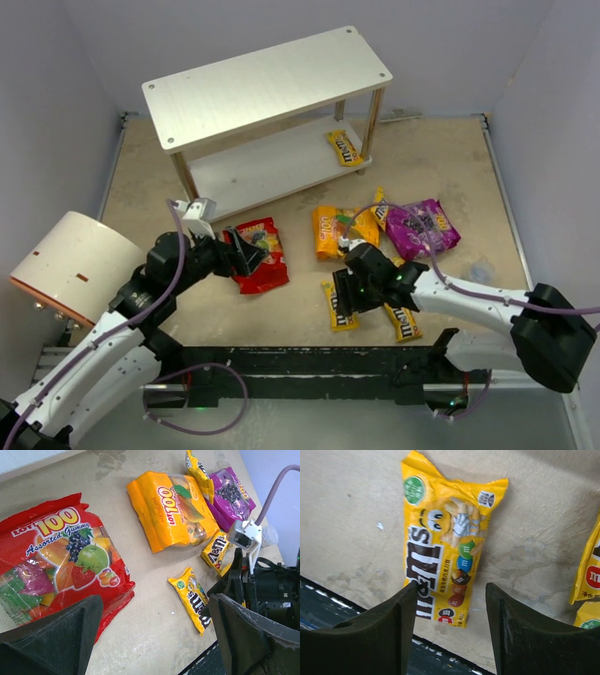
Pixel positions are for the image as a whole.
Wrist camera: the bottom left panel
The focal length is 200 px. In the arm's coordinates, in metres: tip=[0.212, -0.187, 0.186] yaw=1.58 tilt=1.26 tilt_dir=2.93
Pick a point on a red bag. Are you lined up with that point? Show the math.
Red bag: at (55, 563)
Going straight down, the gripper lands at: (90, 617)
Gap right in the image ≈ -0.063 m
Gap up in the image ≈ 0.043 m
Image right, in the arm's axes = (cos(yaw), sin(yaw)) = (cos(1.58), sin(1.58)) = (-0.009, 1.000)
Image up, in the arm's axes = (-sin(yaw), cos(yaw)) = (-1.000, -0.009)
Move = gap right · image right + gap up · image up = -0.063 · (-0.009, 1.000) + 0.043 · (-1.000, -0.009) = (-0.042, -0.063) m
Target = tip + move = (0.212, -0.187) + (-0.042, -0.063) = (0.170, -0.250) m
Distance to move = √((-0.042)² + (-0.063)²) = 0.076 m
Lined up (within 0.02 m)? 0.076 ≥ 0.02, so no
